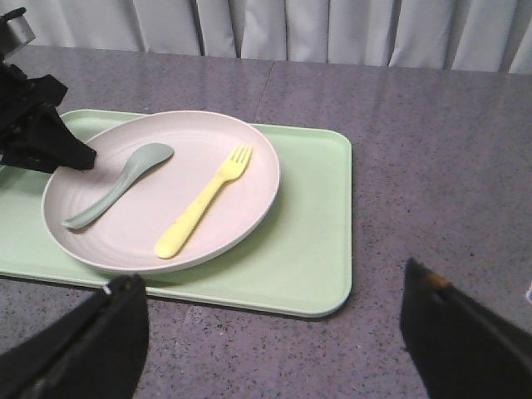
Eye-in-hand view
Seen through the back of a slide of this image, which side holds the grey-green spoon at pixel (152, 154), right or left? right
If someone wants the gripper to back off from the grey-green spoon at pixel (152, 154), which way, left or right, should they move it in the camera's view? right
